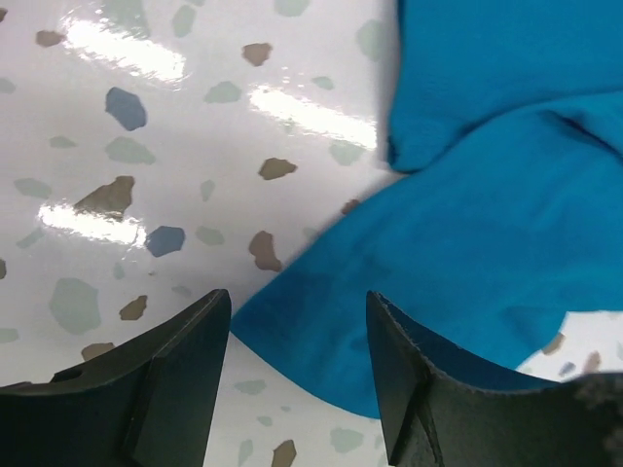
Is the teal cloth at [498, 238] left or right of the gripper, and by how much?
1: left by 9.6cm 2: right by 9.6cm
2

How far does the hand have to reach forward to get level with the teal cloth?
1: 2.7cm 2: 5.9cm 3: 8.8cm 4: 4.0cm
4

